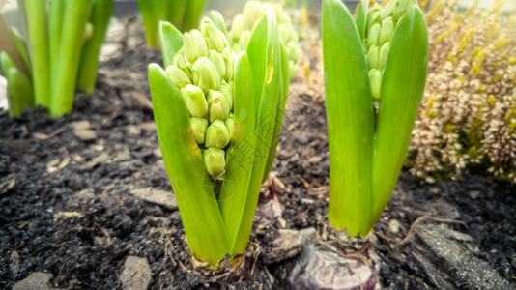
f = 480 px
[request] How far would I have to move to get from the green flower bud cluster at column 206, row 92 to the hyacinth sprout at column 218, row 127 in a straight line, in mm? A rough figure will do.
[reply] 16
[request] Do you know how wide the unopened flower bud at column 206, row 74 is, in mm? A rough figure will do.
[reply] 11
[request] Between the broad green leaf blade at column 265, row 116 and the unopened flower bud at column 206, row 74, what's the distance, in mm? A rough figure will do.
[reply] 32
[request] Hey, how wide's the hyacinth sprout at column 218, row 127, in mm? A rough figure will do.
[reply] 53
[request] What length does the green flower bud cluster at column 206, row 92 have, in mm? A rough figure will do.
[reply] 67
[request] So how long's the hyacinth sprout at column 218, row 127, in mm? A rough figure will do.
[reply] 108
